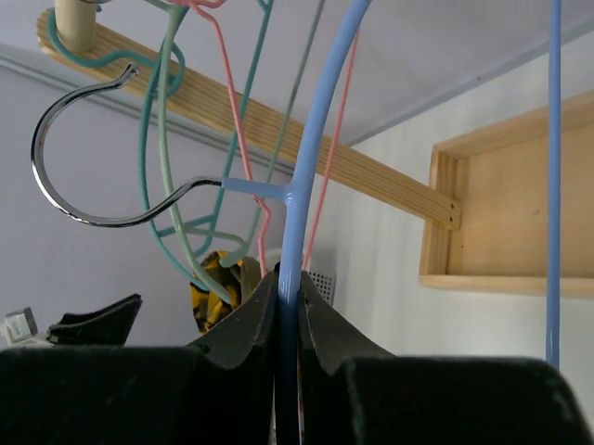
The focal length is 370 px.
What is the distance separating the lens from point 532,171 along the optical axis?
50.2cm

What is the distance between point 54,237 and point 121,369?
3.156 feet

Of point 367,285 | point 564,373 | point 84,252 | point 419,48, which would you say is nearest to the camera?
point 564,373

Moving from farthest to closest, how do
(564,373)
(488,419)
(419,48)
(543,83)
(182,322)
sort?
(182,322) → (419,48) → (543,83) → (564,373) → (488,419)

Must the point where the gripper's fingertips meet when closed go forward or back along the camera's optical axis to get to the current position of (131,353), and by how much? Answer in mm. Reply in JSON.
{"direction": "back", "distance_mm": 115}

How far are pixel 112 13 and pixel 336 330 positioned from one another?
2.488ft

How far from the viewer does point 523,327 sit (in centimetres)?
46.3

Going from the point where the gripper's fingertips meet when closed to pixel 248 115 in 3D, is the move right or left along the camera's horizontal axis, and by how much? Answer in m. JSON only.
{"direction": "left", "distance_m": 0.050}

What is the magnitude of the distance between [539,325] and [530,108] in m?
0.32

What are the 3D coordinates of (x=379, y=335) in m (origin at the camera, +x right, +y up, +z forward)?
(0.153, -0.203, 0.673)

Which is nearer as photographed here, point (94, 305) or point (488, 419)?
point (488, 419)

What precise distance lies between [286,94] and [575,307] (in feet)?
2.10

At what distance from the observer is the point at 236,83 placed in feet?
2.58

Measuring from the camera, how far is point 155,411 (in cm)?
3.0

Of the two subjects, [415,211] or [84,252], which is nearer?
[415,211]

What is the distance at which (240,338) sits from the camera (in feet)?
0.26

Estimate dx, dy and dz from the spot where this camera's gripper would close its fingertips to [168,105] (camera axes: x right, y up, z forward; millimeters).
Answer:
(-124, 140, 211)

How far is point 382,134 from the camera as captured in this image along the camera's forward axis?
0.82 meters

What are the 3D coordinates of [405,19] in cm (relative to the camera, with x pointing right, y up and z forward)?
(16.9, 32.1, 56.2)

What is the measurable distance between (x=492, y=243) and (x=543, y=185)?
10.1cm

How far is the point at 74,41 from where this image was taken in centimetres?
30.1

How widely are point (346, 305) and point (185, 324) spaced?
0.45m

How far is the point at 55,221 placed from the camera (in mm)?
831

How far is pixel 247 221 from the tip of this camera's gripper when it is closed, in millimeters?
943

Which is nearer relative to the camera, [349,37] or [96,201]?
[349,37]

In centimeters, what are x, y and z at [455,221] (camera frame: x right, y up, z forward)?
(25.2, 0.7, 57.5)

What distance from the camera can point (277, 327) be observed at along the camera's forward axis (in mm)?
89
